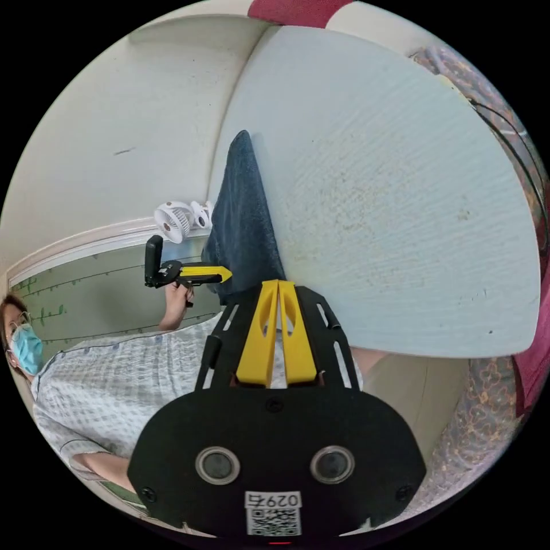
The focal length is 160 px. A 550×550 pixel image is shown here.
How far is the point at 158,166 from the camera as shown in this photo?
0.508m

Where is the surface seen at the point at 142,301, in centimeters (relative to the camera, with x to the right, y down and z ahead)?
(-92.8, 15.0, 90.4)

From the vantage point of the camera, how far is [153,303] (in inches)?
36.76

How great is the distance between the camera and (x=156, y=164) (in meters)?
0.493

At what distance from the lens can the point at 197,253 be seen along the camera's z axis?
42.88 inches

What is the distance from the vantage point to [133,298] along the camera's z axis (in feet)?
2.886

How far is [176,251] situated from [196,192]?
1.541 feet

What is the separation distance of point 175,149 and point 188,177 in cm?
19.3

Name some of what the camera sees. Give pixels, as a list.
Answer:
- table [389,200]
- jeans [243,217]

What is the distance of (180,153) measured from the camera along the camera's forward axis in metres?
0.487

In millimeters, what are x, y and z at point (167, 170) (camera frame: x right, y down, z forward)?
(-505, -512, 555)

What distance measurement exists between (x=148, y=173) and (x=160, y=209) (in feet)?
0.635

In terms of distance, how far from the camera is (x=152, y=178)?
56.2cm

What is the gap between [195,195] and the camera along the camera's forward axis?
80.4 centimetres
